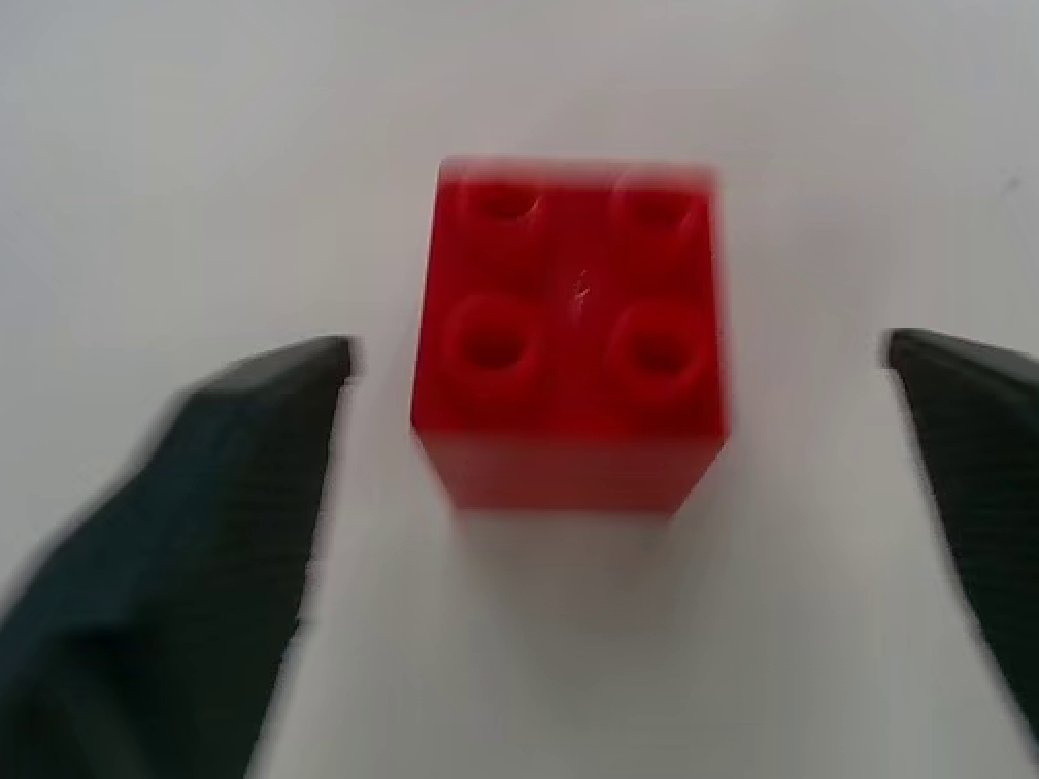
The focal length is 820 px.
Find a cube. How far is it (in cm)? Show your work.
Location: (570, 330)
Edge pixels: (419, 334), (720, 342)
Size in pixels = sqrt((720 - 419)^2 + (342 - 334)^2) = 301 px
Real size ≈ 3.5 cm
Distance from the camera = focal length * real size / size in pixels = 820 * 3.5 / 301 = 9.5 cm
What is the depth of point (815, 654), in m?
0.108
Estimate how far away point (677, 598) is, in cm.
11.7
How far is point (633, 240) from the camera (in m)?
0.100
